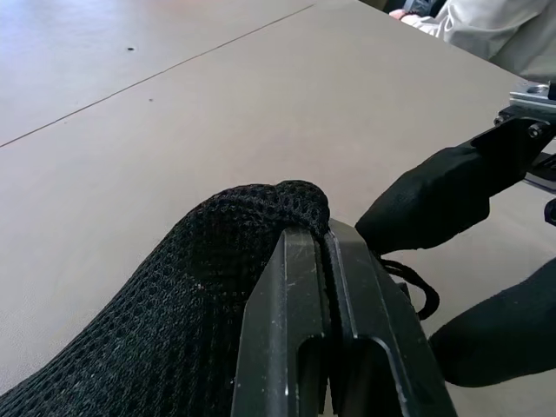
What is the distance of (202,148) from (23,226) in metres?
0.112

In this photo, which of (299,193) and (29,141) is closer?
(299,193)

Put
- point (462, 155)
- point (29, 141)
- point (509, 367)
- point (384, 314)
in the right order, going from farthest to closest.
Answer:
point (29, 141)
point (462, 155)
point (509, 367)
point (384, 314)

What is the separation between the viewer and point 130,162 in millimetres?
213

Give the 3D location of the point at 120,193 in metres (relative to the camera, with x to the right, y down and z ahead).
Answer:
(-0.091, -0.009, 0.196)

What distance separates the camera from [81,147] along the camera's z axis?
21.1cm

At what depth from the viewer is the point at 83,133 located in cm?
21.9

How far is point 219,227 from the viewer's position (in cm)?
10.5

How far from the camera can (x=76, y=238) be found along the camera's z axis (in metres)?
0.172

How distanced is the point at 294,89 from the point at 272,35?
0.107 meters

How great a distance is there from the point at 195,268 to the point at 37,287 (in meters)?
0.096

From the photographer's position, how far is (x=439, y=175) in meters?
0.120

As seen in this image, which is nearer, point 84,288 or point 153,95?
point 84,288

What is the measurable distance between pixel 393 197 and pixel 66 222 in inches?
6.33

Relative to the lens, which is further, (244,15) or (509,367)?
(244,15)

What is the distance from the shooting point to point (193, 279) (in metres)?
0.104

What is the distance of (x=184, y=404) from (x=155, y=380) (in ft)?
0.034

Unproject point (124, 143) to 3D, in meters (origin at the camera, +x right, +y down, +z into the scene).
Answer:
(-0.100, -0.043, 0.222)

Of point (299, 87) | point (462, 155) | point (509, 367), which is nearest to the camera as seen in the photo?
point (509, 367)

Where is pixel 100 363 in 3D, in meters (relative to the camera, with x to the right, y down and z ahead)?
(-0.051, 0.044, 0.098)

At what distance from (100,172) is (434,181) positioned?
0.181 meters

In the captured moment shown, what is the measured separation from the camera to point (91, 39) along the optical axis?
29.0cm

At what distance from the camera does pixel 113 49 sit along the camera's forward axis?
28.7 cm
